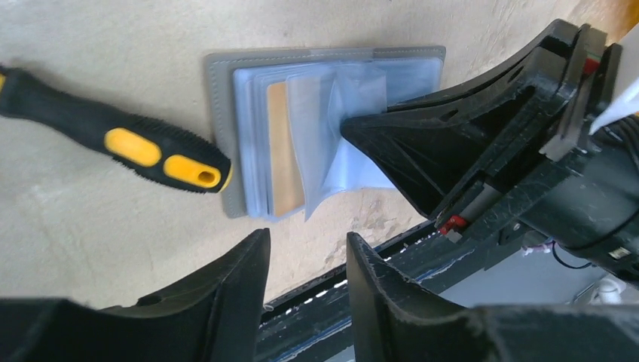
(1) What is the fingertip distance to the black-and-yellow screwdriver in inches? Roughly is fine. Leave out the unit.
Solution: 3
